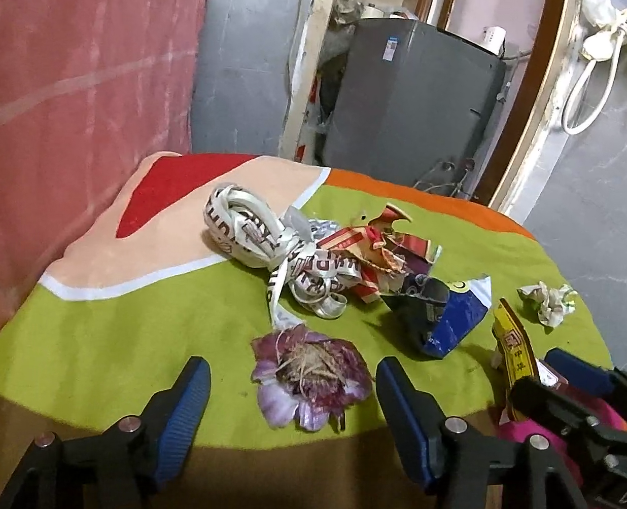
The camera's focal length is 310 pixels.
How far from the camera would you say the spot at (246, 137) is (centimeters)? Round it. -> Its depth is about 64 centimeters.
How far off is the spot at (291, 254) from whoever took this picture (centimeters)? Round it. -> Depth: 16 centimeters.
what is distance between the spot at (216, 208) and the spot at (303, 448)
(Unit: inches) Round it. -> roughly 5 inches
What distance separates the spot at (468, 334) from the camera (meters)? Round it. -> About 0.18 meters from the camera.
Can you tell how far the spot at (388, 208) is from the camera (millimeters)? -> That's 214 millimeters.
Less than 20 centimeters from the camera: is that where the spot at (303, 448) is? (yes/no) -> yes
